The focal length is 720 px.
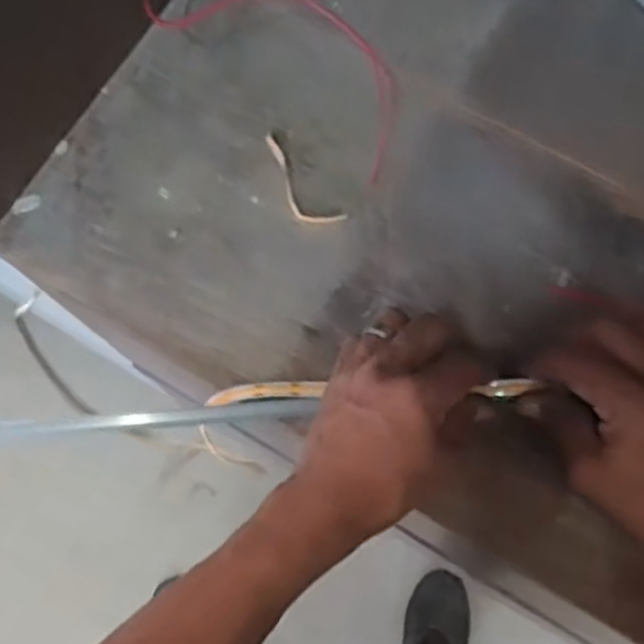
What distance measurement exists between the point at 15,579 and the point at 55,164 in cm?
120.7

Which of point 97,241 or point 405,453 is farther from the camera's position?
point 97,241

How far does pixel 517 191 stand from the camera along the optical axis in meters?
0.497

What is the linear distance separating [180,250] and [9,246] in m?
0.116

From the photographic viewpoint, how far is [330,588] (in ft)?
4.465

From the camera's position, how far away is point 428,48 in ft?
1.695

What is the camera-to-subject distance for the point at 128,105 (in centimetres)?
51.0

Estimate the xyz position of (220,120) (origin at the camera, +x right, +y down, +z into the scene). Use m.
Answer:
(-0.071, -0.141, 0.506)

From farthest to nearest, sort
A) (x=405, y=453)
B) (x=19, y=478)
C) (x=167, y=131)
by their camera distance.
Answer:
(x=19, y=478), (x=167, y=131), (x=405, y=453)

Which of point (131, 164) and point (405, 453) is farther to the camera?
point (131, 164)

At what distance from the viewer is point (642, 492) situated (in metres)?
0.376

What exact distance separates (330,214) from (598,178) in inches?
7.37

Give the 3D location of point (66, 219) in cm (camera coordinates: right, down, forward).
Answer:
(-17.2, -6.9, 48.6)

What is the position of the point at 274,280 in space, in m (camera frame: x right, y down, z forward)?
(-0.031, -0.028, 0.477)

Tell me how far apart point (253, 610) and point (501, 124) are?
35.9cm

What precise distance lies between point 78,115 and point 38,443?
89.2cm

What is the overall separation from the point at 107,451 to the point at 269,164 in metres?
0.934

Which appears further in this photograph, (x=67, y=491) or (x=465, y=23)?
(x=67, y=491)

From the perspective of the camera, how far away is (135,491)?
1.350 meters

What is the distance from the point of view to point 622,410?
1.255 feet

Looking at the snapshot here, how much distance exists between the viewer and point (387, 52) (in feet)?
1.669

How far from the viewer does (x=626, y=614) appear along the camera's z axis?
1.396 feet

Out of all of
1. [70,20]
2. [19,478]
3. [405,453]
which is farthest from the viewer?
[19,478]
